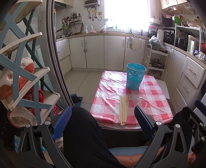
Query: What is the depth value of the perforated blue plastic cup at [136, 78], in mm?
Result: Maybe 459 mm.
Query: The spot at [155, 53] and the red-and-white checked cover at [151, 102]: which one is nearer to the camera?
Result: I'd say the red-and-white checked cover at [151, 102].
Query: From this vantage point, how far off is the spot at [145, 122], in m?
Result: It's about 0.07 m away.
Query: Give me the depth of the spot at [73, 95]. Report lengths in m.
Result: About 0.76 m from the camera.
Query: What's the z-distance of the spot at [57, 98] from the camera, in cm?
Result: The spot at [57, 98] sits about 36 cm away.
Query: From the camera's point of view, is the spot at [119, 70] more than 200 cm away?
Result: No.
